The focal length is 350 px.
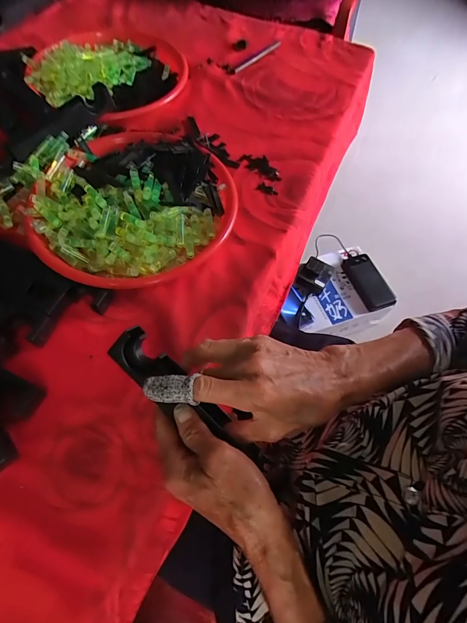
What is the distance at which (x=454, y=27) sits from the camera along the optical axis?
1899 millimetres

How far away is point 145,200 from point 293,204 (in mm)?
197

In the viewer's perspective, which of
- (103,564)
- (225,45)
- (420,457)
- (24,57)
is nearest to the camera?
(420,457)

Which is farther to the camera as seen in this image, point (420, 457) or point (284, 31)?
point (284, 31)

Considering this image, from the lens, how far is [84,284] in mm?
381

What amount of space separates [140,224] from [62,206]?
0.103m

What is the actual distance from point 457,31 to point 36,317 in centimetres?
264.8

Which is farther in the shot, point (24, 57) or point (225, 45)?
point (225, 45)

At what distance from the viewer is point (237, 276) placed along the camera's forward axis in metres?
0.422

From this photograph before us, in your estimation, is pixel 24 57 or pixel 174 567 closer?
pixel 174 567

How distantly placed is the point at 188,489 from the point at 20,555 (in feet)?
0.546

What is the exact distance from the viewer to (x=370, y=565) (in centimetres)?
23.8

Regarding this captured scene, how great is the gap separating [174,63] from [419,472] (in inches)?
26.82

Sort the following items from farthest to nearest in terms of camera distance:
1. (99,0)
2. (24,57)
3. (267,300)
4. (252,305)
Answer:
1. (99,0)
2. (24,57)
3. (267,300)
4. (252,305)

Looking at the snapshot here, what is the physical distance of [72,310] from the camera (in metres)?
0.395

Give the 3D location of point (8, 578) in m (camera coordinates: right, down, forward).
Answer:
(-0.184, 0.218, 0.286)

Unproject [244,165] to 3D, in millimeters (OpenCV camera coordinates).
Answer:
(17, -213, 509)

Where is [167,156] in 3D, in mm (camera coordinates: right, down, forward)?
(-82, -194, 439)

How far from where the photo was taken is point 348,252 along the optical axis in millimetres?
948

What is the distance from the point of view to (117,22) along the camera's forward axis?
2.155 feet

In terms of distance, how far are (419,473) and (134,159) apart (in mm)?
435

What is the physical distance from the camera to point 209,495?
0.248 metres

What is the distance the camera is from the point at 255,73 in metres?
0.610
